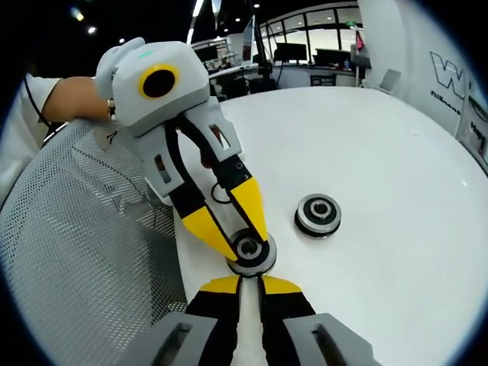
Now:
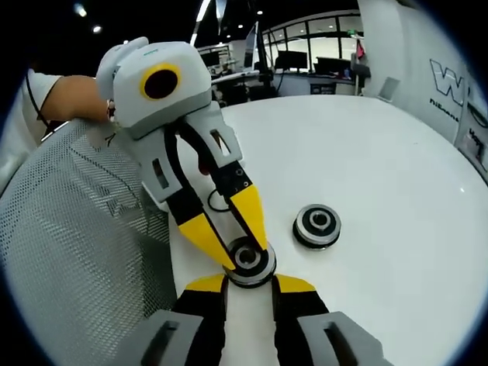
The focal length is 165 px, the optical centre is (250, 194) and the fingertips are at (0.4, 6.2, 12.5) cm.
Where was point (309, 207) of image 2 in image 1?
[309, 197]
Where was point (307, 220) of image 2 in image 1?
[308, 209]
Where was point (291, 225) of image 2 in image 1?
[293, 214]
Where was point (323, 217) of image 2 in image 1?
[324, 206]
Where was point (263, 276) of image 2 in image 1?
[264, 266]
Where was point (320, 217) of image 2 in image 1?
[320, 206]
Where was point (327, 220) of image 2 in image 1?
[328, 209]
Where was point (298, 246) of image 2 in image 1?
[300, 234]
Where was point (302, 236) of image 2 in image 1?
[303, 224]
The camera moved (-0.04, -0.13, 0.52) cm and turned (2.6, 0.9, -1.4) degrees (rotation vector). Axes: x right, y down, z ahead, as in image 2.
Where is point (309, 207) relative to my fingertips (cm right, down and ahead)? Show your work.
Match in image 1: (309, 197)
Lens distortion: small
Corrected for the turn = (309, 197) rotated by (-2.6, -0.9, 1.4) degrees = (306, 206)
Disparity in x = 306 - 309 = -3 px, too small to triangulate
Depth: about 15.0 cm
Right of the camera: about 5.6 cm
Down from the camera: about 1.3 cm
Offset = (right, down, depth) - fingertips = (5.6, 1.3, 15.0) - (0.4, 6.2, 12.5) = (5.2, -4.9, 2.5) cm
If I closed now, would that point be between the fingertips? no
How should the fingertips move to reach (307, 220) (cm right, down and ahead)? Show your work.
Match in image 1: (308, 209)
Lens distortion: small
Corrected for the turn = (308, 209) rotated by (-2.6, -0.9, 1.4) degrees = (305, 218)
Disparity in x = 305 - 307 = -2 px, too small to triangulate
Depth: about 14.1 cm
Right of the camera: about 5.2 cm
Down from the camera: about 2.4 cm
Offset = (right, down, depth) - fingertips = (5.2, 2.4, 14.1) - (0.4, 6.2, 12.5) = (4.8, -3.8, 1.6) cm
If I closed now, would that point be between the fingertips? no
